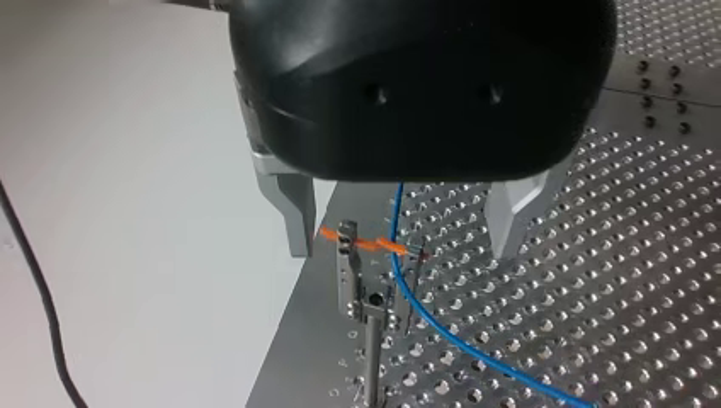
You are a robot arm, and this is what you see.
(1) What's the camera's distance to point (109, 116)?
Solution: 50.6 cm.
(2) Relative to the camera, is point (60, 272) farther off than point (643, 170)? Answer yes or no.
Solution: No.
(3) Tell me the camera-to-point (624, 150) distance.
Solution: 45.6 cm.
